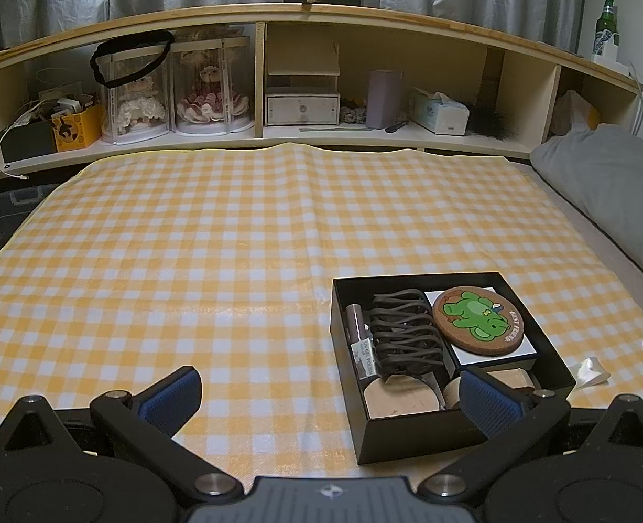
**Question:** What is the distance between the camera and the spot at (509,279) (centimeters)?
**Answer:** Around 51.7 cm

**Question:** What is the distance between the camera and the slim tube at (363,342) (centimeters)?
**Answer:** Around 36.7 cm

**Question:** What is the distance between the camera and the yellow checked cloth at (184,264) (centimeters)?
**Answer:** Around 49.7 cm

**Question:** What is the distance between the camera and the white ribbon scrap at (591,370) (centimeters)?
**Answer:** Around 36.5 cm

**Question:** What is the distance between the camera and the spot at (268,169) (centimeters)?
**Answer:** Around 71.2 cm

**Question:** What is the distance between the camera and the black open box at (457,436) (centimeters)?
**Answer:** Around 29.1 cm

